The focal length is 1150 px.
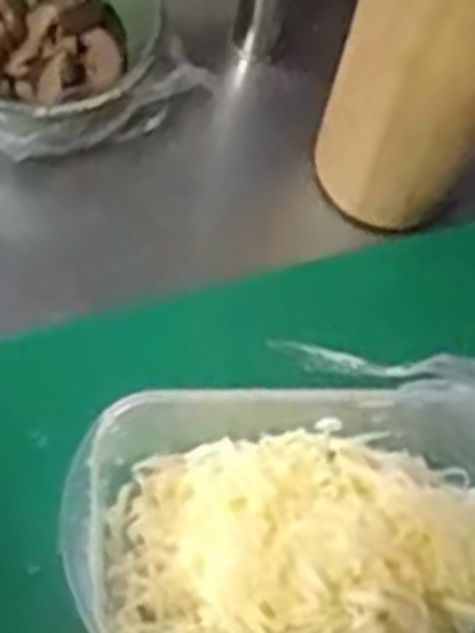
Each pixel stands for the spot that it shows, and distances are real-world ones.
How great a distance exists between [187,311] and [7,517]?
0.11 metres

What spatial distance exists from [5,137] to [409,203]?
179mm

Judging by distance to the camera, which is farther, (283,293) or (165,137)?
(165,137)

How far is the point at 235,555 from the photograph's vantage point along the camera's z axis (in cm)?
39.7

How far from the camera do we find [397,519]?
39.9 cm

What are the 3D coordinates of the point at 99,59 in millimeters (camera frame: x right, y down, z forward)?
(-64, -119, 520)

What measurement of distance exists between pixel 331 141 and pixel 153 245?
104 millimetres

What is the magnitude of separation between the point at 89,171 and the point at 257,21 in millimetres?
109

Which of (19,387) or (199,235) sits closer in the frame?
(19,387)

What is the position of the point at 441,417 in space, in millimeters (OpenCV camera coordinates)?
(71, 35, 413)

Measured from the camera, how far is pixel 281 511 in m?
0.40

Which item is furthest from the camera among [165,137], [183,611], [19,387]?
[165,137]

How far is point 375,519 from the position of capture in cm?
39.7

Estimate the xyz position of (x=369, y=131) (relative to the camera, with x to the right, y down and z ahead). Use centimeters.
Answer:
(5.6, -7.8, 48.6)

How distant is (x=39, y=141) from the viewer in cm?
48.9

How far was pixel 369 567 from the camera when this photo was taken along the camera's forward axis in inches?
15.37

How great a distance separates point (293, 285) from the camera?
482mm

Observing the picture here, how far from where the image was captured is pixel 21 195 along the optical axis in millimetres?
538

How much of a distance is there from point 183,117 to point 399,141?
0.12 m

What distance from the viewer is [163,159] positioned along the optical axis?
1.777ft

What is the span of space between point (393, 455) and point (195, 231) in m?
0.26

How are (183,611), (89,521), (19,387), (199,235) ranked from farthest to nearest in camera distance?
1. (199,235)
2. (19,387)
3. (183,611)
4. (89,521)

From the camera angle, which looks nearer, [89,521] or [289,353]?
[89,521]
